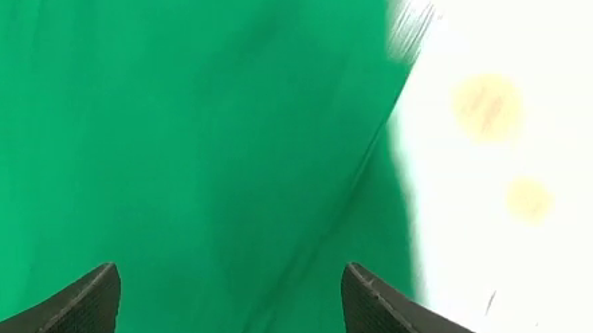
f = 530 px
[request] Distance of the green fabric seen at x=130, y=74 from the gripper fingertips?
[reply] approximately 11.3 cm
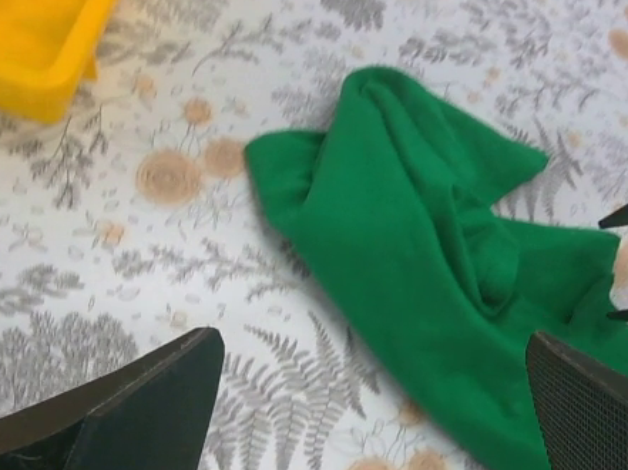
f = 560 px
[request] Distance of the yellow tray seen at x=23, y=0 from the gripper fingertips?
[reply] approximately 36.4 cm
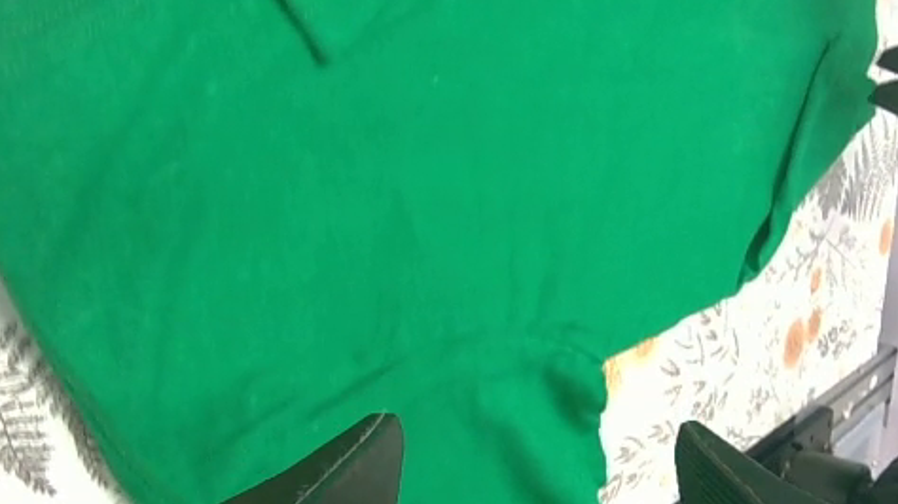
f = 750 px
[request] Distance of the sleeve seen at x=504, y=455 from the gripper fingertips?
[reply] approximately 17.5 cm
